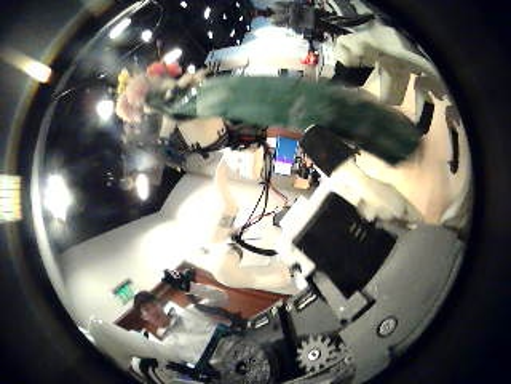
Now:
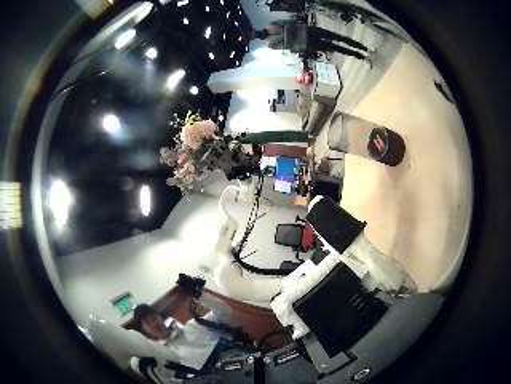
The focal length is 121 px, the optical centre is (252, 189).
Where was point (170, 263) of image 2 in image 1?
[169, 247]
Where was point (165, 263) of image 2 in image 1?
[164, 247]
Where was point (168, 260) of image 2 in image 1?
[167, 244]
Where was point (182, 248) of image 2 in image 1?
[181, 231]
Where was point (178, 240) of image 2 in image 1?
[176, 223]
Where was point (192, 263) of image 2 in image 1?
[191, 245]
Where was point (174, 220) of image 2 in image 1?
[173, 202]
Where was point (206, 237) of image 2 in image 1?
[205, 219]
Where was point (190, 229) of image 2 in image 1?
[189, 212]
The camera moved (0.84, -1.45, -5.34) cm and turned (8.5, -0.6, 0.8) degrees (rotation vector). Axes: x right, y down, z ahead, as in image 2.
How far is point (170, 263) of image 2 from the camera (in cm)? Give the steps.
Same point in image 1: (169, 247)
Lens distortion: too large to triangulate
Depth ≈ 152.3 cm
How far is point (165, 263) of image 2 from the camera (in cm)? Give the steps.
Same point in image 1: (164, 247)
Lens distortion: too large to triangulate
Depth ≈ 148.5 cm
